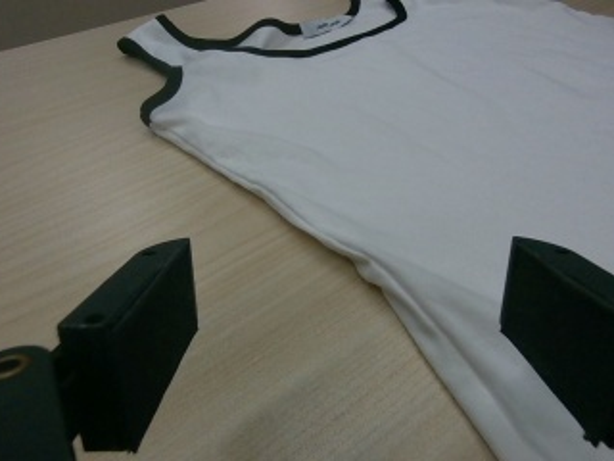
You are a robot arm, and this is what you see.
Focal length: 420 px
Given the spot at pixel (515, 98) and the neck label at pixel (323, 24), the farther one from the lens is the neck label at pixel (323, 24).
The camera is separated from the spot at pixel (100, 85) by 30.7 cm.
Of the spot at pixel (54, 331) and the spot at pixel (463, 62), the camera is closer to the spot at pixel (54, 331).
